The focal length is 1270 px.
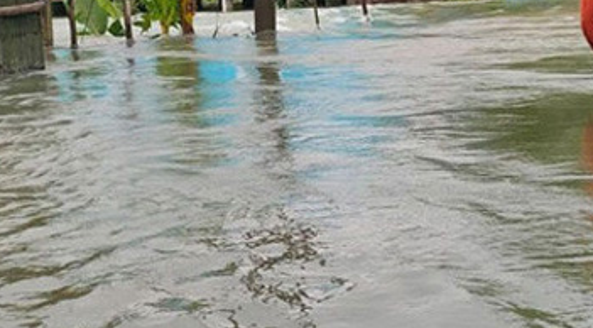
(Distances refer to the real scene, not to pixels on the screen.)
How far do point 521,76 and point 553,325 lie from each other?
741cm

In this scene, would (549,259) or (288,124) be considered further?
(288,124)

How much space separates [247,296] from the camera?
11.9 feet

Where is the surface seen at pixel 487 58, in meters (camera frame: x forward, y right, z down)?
(12.76, 1.89, -1.05)

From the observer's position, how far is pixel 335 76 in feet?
36.4

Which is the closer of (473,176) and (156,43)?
(473,176)

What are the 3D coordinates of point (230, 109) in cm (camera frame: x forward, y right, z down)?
(877, -46, -38)

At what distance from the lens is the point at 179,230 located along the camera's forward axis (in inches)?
180

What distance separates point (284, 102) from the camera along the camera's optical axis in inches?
357

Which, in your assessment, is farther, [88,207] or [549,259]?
[88,207]

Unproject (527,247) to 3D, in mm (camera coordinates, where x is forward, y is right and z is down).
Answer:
(4127, 739, 267)

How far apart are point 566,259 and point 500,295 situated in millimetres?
455

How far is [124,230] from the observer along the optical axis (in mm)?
4623

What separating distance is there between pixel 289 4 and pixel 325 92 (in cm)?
2155

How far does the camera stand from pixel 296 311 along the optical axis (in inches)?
136

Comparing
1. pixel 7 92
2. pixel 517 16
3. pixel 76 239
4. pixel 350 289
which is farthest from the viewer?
pixel 517 16

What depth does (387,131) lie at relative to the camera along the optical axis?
720 centimetres

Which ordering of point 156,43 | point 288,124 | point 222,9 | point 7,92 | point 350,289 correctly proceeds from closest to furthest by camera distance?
1. point 350,289
2. point 288,124
3. point 7,92
4. point 156,43
5. point 222,9

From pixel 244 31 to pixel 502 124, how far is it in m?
14.0

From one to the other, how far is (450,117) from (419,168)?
2.06m

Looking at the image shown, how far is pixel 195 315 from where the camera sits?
11.3ft

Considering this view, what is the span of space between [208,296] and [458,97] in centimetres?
563

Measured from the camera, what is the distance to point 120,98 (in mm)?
9793
